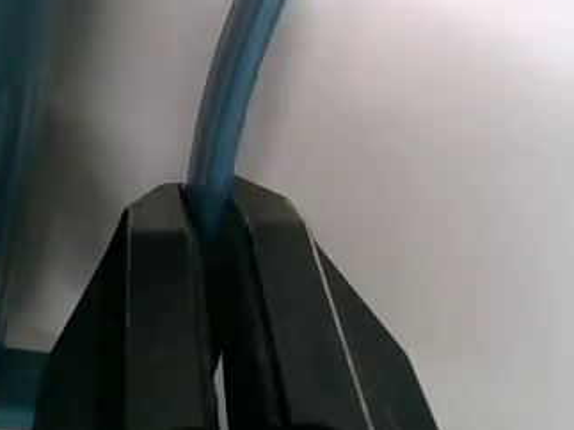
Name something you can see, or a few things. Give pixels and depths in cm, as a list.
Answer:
- thin loop handle (246, 18): 8.3 cm

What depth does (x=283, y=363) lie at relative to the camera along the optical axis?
0.208 feet

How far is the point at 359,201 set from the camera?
10.8 centimetres

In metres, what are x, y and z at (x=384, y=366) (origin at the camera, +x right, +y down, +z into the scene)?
(0.009, 0.014, 0.069)

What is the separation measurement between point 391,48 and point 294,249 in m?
0.04

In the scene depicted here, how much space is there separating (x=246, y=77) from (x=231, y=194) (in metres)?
0.01

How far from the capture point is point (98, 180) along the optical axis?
103 millimetres

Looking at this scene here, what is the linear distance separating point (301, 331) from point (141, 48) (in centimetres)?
5.4

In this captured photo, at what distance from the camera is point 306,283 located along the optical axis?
72 mm

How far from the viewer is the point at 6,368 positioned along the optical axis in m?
0.09

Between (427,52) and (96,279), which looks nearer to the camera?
(96,279)

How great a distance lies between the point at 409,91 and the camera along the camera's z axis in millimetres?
104

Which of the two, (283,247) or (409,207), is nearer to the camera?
(283,247)

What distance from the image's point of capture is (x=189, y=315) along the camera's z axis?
0.07m

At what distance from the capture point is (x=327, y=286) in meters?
0.07

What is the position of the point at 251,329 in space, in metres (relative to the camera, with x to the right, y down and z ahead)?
(-0.003, 0.011, 0.067)
